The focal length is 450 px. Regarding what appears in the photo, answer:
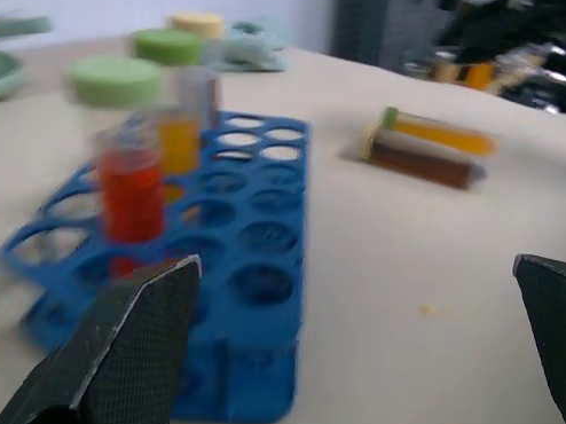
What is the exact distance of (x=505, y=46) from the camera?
0.40m

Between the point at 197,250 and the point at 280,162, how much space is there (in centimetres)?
10.0

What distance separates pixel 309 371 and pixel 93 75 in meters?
0.15

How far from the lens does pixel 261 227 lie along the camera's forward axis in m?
0.23

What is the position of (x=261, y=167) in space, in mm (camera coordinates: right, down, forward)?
(-13, -27, 287)

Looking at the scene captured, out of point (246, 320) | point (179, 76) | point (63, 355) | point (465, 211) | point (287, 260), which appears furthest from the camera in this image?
point (465, 211)

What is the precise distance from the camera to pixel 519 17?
0.38 m

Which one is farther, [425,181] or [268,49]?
[268,49]

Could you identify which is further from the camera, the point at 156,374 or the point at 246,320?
the point at 246,320

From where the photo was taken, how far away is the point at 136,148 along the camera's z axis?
193 millimetres

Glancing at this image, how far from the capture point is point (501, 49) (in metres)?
0.41

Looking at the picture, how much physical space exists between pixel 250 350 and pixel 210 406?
0.128 feet

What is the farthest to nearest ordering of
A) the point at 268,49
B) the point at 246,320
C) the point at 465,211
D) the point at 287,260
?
the point at 268,49
the point at 465,211
the point at 287,260
the point at 246,320

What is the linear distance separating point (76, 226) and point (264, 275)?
0.09 m

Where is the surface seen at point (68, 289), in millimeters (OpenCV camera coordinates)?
(-83, 30, 180)

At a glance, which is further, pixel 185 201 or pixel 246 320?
pixel 185 201

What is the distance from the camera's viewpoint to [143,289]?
0.246 ft

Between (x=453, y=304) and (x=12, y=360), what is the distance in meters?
0.22

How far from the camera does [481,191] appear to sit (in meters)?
0.37

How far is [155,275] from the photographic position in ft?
0.27

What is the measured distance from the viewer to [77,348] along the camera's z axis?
63 mm

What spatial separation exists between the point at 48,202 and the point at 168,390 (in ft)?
0.70

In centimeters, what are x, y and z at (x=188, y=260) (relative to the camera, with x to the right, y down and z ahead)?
(-2.0, 1.0, 9.7)
